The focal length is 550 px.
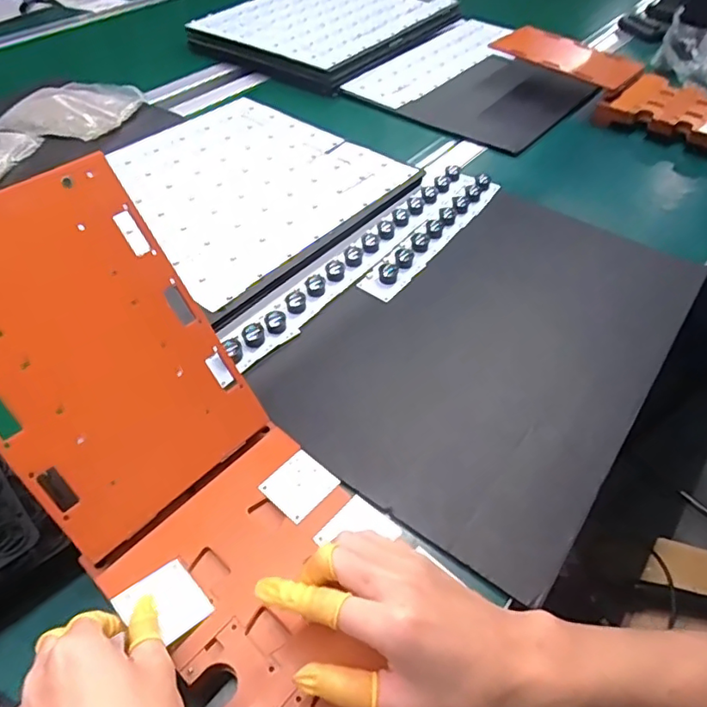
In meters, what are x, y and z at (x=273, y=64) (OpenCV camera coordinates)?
(-0.144, -0.517, 0.986)

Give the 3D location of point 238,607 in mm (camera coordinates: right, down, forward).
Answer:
(-76, 168, 365)

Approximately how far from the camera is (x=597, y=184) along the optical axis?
86.5 cm

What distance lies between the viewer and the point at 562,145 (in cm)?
89.5

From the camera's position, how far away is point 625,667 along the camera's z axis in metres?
0.328

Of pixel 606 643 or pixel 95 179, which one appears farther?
pixel 95 179

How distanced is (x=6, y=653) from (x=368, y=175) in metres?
0.641

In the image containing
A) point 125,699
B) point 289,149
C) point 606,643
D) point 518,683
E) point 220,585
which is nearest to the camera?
point 125,699

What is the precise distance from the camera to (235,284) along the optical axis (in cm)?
60.7

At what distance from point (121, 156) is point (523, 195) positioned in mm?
581

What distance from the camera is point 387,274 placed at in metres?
0.613

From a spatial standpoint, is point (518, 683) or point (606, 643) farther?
point (606, 643)

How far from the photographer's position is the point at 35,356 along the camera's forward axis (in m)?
0.353

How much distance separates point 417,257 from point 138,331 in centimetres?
35.2

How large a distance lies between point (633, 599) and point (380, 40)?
42.14 inches

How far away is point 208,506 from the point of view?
0.413m

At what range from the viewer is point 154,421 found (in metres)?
0.396

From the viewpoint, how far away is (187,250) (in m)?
0.644

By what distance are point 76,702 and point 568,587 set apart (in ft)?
2.642

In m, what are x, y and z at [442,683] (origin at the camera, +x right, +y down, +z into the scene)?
(0.048, 0.176, 0.295)

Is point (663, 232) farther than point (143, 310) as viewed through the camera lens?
Yes

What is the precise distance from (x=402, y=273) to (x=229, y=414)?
286 mm

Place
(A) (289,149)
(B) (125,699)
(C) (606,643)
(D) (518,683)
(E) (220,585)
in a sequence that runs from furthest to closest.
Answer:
1. (A) (289,149)
2. (E) (220,585)
3. (C) (606,643)
4. (D) (518,683)
5. (B) (125,699)
